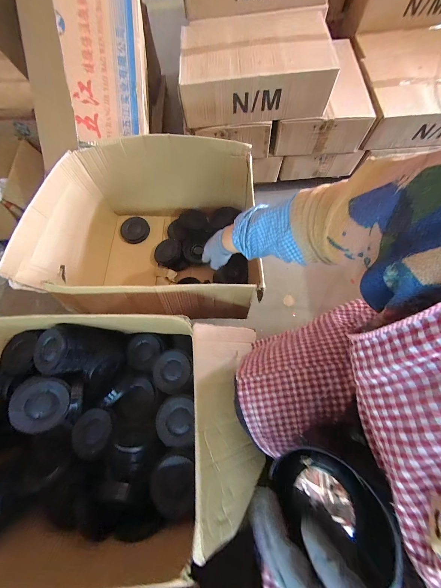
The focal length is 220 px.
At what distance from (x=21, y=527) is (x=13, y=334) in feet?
1.469

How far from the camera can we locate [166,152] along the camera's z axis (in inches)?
29.35

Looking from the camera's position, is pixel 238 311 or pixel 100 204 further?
pixel 100 204

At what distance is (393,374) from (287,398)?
0.546 feet

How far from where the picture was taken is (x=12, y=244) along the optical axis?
1.967 feet

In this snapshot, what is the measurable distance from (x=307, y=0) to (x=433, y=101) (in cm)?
88.5

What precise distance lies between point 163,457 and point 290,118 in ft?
4.648

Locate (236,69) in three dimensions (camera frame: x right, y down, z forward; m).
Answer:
(0.063, -0.920, 0.913)

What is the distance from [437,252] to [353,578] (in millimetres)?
301

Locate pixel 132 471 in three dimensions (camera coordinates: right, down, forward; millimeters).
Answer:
(-202, 405, 499)

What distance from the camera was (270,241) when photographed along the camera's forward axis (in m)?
0.401

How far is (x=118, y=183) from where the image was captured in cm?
82.6

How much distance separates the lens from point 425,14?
1321mm

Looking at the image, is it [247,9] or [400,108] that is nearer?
[247,9]

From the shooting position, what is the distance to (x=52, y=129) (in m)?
0.742

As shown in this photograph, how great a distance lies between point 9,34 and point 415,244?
4.786ft

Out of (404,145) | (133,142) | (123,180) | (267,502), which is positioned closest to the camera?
(267,502)

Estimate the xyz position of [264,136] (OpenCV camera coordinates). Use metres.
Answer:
(0.218, -0.788, 1.117)

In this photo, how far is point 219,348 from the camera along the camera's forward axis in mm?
541

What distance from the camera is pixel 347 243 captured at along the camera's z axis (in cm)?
26.3

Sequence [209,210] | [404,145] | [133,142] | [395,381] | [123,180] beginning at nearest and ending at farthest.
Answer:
[395,381]
[133,142]
[123,180]
[209,210]
[404,145]

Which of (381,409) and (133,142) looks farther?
(133,142)

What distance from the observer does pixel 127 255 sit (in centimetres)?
94.2
